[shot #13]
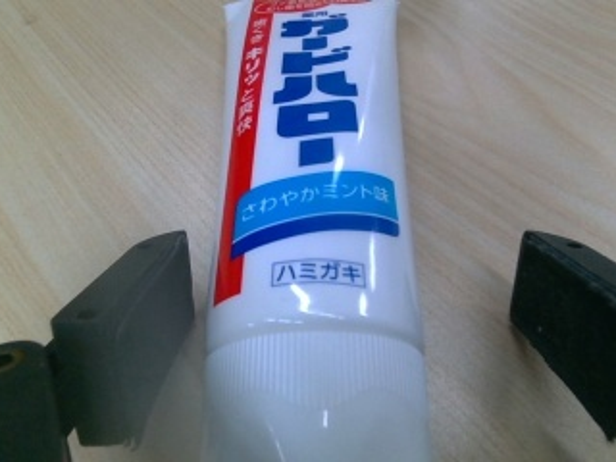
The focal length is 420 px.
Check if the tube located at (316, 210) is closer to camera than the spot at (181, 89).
Yes
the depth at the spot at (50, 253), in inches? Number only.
4.4
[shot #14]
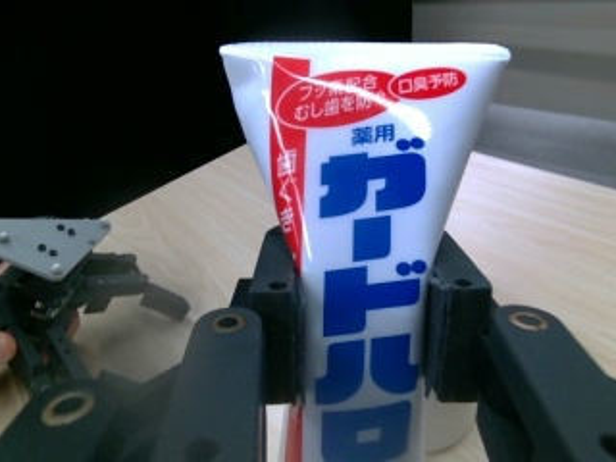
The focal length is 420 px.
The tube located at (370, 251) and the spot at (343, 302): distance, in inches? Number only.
0.5
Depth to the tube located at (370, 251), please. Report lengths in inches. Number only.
3.2
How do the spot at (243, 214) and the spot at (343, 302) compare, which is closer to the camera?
spot at (343, 302)
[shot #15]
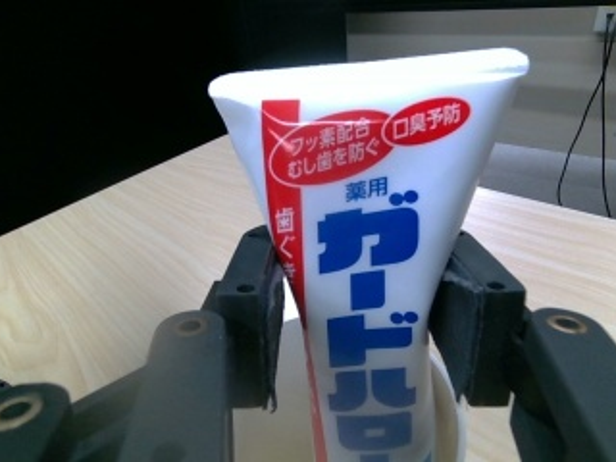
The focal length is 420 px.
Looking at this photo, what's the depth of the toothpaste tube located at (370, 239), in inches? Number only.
2.9
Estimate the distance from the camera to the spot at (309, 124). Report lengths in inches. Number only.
2.6
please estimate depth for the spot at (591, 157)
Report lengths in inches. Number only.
48.3
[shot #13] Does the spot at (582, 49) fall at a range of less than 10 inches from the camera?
Yes
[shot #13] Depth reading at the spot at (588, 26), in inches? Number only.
6.1
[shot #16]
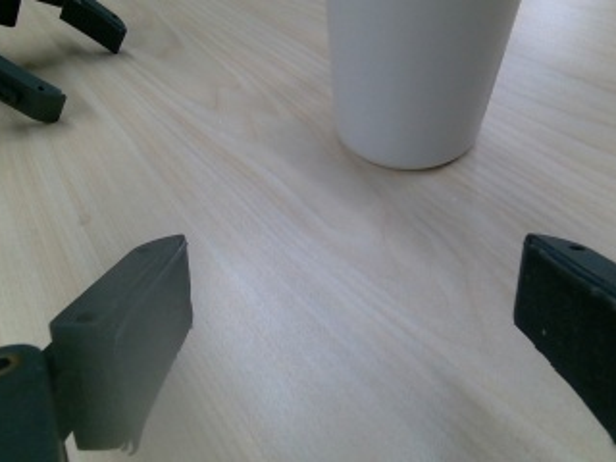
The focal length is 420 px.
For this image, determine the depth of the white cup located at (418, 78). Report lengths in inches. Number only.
6.0
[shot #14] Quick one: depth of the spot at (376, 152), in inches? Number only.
3.0
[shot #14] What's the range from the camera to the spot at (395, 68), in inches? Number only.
2.9
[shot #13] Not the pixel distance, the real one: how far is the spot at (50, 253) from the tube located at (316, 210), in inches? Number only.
3.2
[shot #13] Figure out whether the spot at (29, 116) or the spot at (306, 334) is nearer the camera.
spot at (306, 334)
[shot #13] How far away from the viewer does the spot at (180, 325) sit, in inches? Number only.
3.3
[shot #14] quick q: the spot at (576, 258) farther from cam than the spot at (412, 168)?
Yes
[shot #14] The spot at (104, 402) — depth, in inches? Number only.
2.3
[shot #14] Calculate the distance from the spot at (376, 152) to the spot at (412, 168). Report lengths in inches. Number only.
0.3
